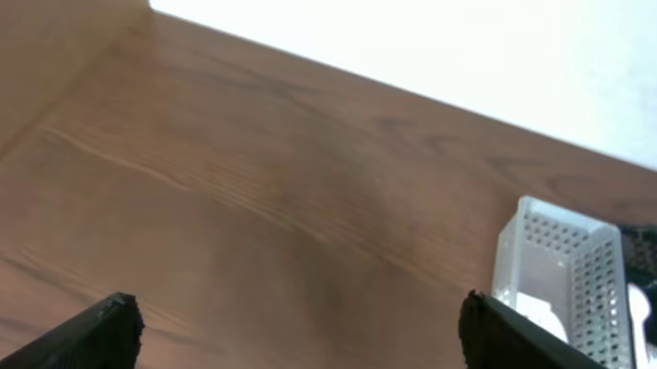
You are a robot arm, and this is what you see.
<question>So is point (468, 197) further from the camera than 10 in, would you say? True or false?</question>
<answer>True.</answer>
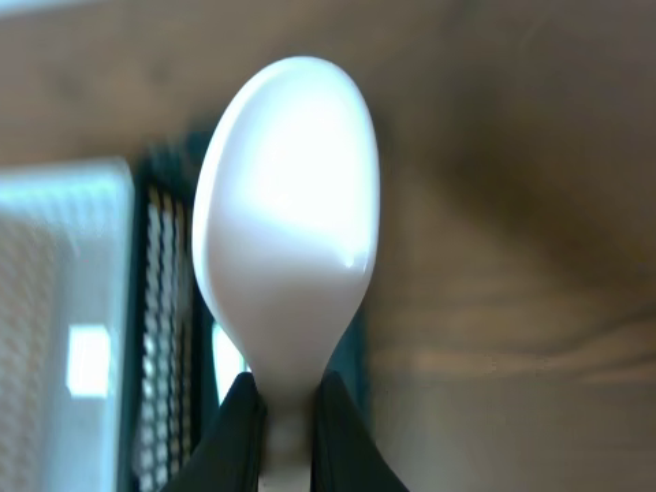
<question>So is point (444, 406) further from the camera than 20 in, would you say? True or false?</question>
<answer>False.</answer>
